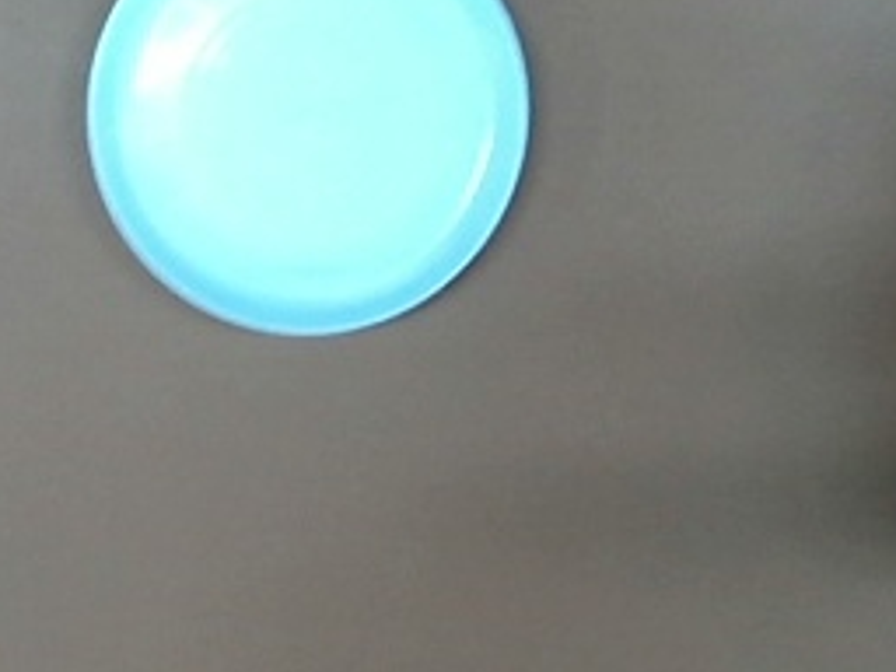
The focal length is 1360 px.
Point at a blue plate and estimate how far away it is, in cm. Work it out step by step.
Location: (306, 110)
Opposite edges: (89, 112), (526, 112)
Size in pixels = 526 − 89 = 437 px
Physical size ≈ 18.5 cm
Depth = focal length × physical size / size in pixels = 1360 × 18.5 / 437 = 57.6 cm
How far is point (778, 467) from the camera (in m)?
0.615
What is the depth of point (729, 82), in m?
0.586
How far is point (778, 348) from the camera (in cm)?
60.6
